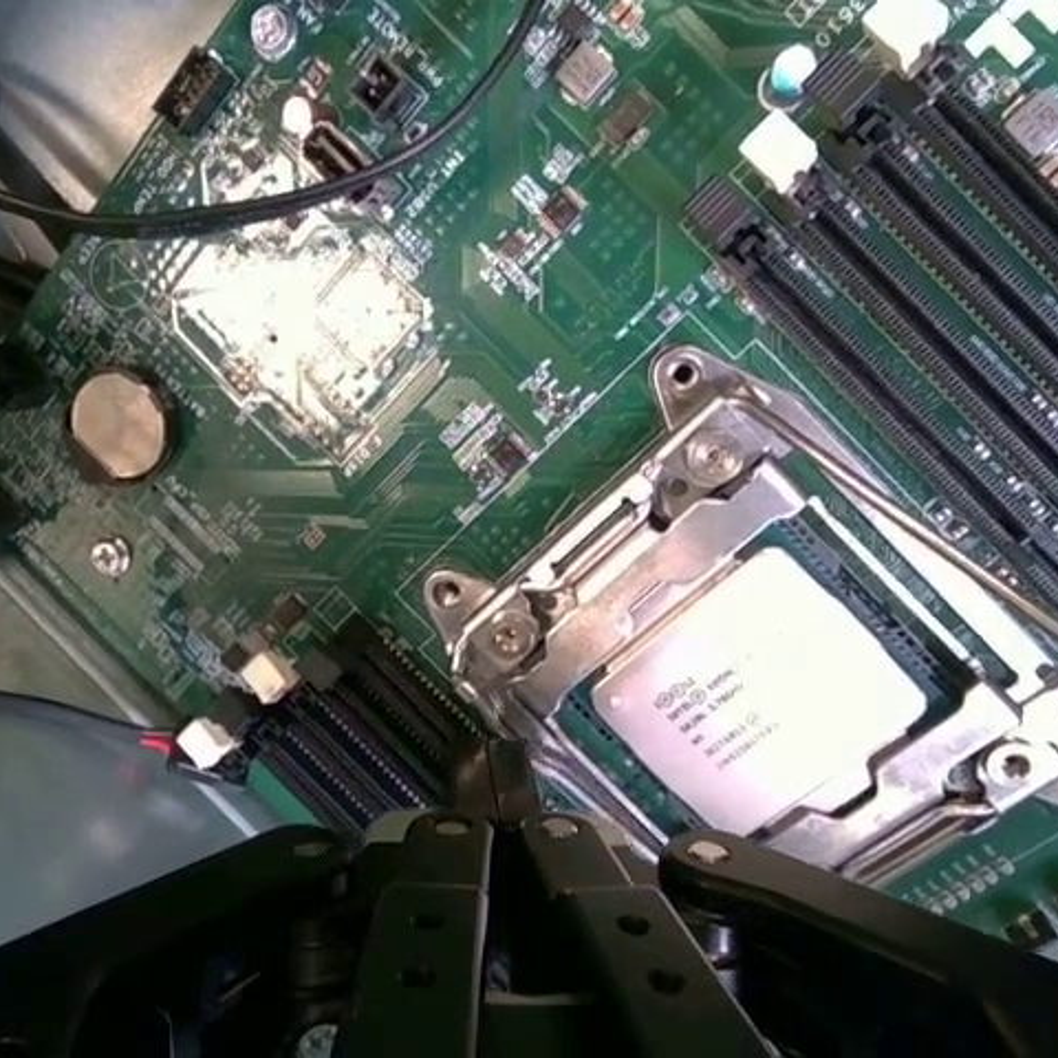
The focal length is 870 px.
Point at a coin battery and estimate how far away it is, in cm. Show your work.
Pixel: (117, 424)
Opposite edges: (84, 380), (165, 461)
Span in the image = sqrt((165 - 84)^2 + (461 - 380)^2) = 115 px
True span: about 2.2 cm
Distance from the camera = focal length * true span / span in the image = 870 * 2.2 / 115 = 16.6 cm
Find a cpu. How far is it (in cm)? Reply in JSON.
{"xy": [772, 671], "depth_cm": 14.3}
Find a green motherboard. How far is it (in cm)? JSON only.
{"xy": [441, 287], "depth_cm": 14.8}
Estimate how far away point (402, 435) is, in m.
0.156
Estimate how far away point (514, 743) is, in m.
0.148
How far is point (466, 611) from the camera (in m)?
0.161
